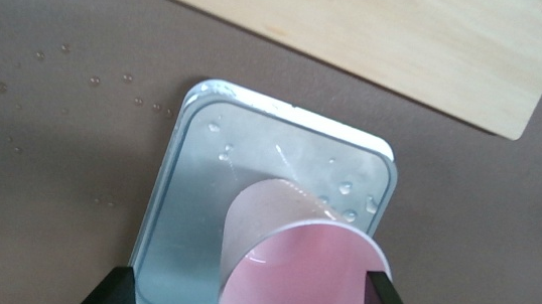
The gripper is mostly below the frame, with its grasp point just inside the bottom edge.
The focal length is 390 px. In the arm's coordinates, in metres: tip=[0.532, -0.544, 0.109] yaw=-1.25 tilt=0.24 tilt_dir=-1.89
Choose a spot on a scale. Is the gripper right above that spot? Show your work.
Scale: at (191, 200)
Where the gripper would land: (228, 196)
Error right in the image ~ -0.024 m
Error up in the image ~ 0.013 m
Image right, in the arm's axes = (cos(yaw), sin(yaw)) = (cos(-1.25), sin(-1.25)) = (0.315, -0.949)
Image up, in the arm's axes = (-sin(yaw), cos(yaw)) = (0.949, 0.315)
Move = error right * image right + error up * image up = -0.024 * (0.315, -0.949) + 0.013 * (0.949, 0.315) = (0.005, 0.027) m
Target = tip + move = (0.532, -0.544) + (0.005, 0.027) = (0.537, -0.517) m
Length of the move = sqrt(0.005**2 + 0.027**2) = 0.027 m
Lined up (within 0.02 m)? 0.027 >= 0.02, so no
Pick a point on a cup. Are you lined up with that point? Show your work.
Cup: at (297, 301)
Where the gripper would land: (228, 196)
Error right in the image ~ 0.028 m
Error up in the image ~ -0.029 m
Image right, in the arm's axes = (cos(yaw), sin(yaw)) = (cos(-1.25), sin(-1.25)) = (0.315, -0.949)
Image up, in the arm's axes = (-sin(yaw), cos(yaw)) = (0.949, 0.315)
Move = error right * image right + error up * image up = 0.028 * (0.315, -0.949) + (-0.029) * (0.949, 0.315) = (-0.019, -0.036) m
Target = tip + move = (0.532, -0.544) + (-0.019, -0.036) = (0.513, -0.580) m
Length of the move = sqrt((-0.019)**2 + (-0.036)**2) = 0.041 m
Lined up (within 0.02 m)? 0.041 >= 0.02, so no
